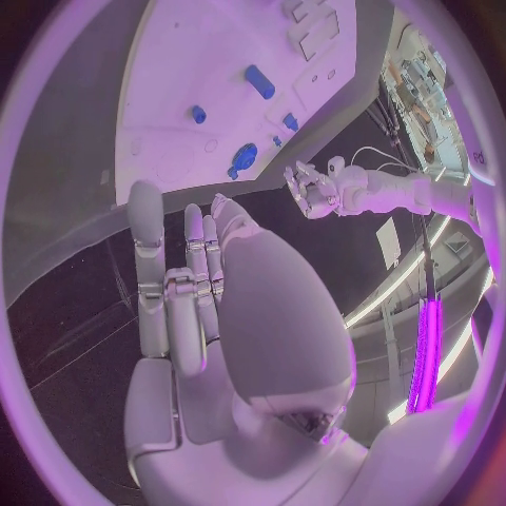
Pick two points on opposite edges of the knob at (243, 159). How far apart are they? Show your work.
Physical size ≈ 7.8 cm
Opposite edges: (228, 174), (256, 147)
Apparent size = sqrt((256 - 228)^2 + (174 - 147)^2) = 39 px
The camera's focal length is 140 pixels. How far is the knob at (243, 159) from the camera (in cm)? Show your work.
Depth = focal length * physical size / apparent size = 140 * 7.8 / 39 = 28.0 cm
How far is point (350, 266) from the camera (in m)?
0.941
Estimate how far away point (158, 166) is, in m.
0.167
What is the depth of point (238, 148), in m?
0.257
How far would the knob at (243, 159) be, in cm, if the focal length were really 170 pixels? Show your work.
Depth = focal length * physical size / apparent size = 170 * 7.8 / 39 = 34.0 cm
